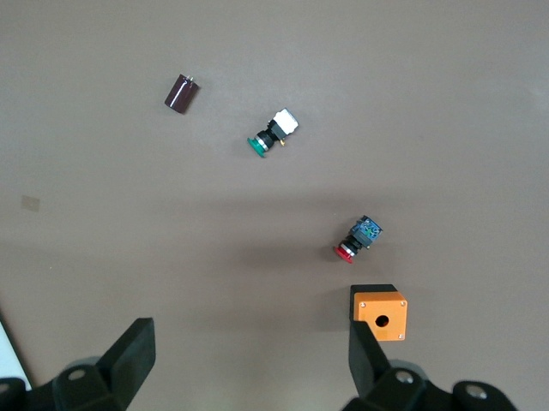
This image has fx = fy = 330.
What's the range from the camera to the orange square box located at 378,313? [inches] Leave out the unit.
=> 20.6
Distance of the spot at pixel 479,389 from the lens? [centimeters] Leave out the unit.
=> 9.5
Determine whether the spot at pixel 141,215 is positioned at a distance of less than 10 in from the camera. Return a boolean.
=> False
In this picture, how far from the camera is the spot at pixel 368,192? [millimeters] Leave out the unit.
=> 549
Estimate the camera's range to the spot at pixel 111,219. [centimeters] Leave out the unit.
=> 55.7
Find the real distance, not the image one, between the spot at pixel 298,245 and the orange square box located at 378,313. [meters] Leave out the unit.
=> 0.167
